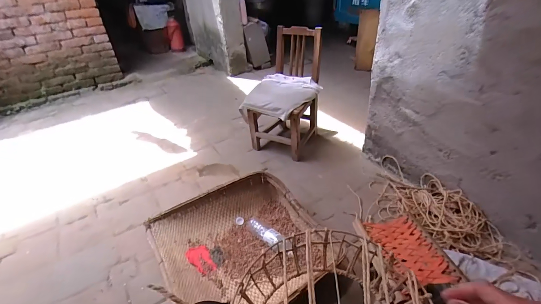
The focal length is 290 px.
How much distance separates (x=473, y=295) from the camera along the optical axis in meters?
0.293

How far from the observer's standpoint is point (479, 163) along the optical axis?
3.557ft

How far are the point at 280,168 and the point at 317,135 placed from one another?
0.405 metres

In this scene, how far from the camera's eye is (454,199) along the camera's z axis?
1208mm

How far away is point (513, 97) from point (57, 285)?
1.708 meters

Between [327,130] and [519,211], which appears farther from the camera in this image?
[327,130]

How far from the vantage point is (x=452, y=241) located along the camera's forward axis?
1.095 meters

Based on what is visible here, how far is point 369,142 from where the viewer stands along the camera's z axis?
1.590 meters

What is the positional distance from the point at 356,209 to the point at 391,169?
1.190 feet

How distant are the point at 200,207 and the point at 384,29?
3.583ft

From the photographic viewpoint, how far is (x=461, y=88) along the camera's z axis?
103.9 centimetres

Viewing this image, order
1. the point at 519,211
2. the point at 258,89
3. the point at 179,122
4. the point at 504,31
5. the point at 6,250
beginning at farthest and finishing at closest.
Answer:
the point at 179,122, the point at 258,89, the point at 6,250, the point at 519,211, the point at 504,31

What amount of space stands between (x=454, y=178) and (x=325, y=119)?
99.7 cm

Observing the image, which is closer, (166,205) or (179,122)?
(166,205)

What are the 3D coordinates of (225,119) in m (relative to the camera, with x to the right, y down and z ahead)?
(-0.329, -0.234, 2.131)

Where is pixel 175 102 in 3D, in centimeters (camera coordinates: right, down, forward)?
(-80.3, -42.2, 250.2)

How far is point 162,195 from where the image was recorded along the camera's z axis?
4.903 feet

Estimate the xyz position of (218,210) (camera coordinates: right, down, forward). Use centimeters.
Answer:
(-22.2, 25.2, 124.1)

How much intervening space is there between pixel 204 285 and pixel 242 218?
31.8 centimetres

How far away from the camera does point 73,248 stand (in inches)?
48.45

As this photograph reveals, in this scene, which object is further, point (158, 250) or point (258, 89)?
point (258, 89)

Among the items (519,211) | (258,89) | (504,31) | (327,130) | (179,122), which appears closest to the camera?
(504,31)

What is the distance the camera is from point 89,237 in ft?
4.181
